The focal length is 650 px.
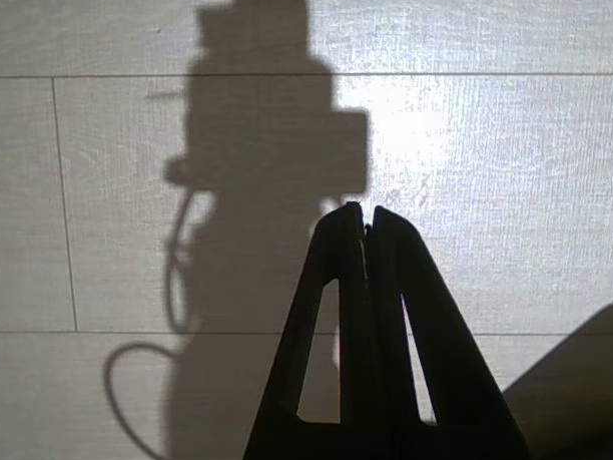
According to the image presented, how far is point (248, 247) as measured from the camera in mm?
502

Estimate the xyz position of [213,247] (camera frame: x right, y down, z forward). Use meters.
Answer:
(-0.070, 0.013, 0.503)

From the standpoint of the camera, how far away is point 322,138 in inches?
19.08

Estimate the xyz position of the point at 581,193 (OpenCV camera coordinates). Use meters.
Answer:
(0.204, -0.027, 0.488)

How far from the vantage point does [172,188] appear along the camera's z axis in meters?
0.49

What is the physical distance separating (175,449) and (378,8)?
379 mm

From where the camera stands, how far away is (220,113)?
483 mm

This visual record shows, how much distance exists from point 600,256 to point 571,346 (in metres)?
0.07

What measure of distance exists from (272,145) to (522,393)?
277 millimetres

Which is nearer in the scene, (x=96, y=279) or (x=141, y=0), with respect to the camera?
(x=141, y=0)

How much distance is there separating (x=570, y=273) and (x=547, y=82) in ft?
0.47

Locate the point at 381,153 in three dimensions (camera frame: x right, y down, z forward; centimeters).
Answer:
(5.5, -5.6, 48.6)

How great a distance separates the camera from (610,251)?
496mm

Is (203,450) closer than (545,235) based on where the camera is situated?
No

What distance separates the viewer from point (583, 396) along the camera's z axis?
52.0 cm

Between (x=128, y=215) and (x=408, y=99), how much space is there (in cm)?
22.4

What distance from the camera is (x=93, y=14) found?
1.544 ft

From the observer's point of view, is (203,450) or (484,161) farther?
(203,450)

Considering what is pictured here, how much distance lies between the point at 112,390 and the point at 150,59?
26.2cm

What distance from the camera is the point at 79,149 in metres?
0.49

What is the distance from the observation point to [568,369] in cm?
51.6
